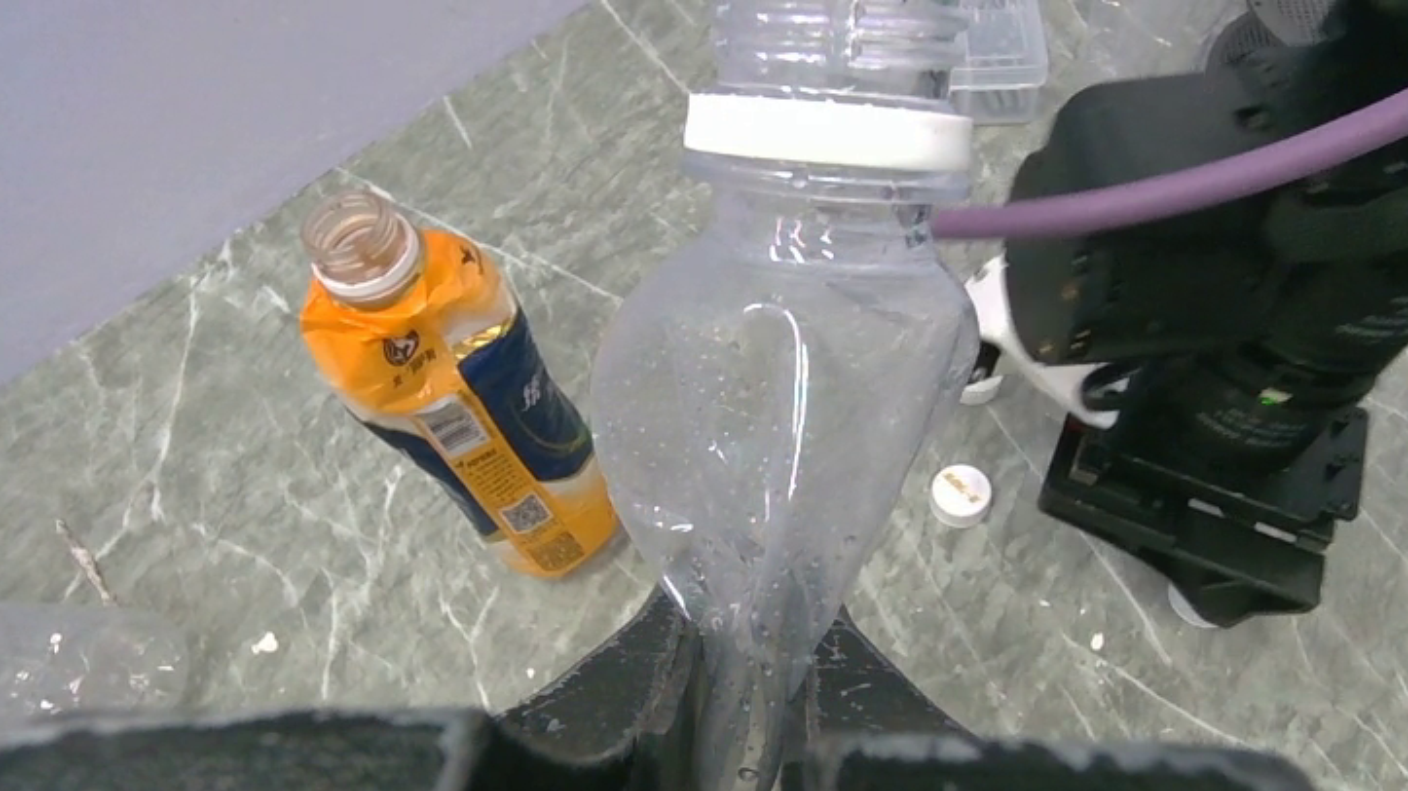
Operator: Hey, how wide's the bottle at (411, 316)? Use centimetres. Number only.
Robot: 6.2
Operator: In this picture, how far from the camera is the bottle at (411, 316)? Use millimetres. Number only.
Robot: 258
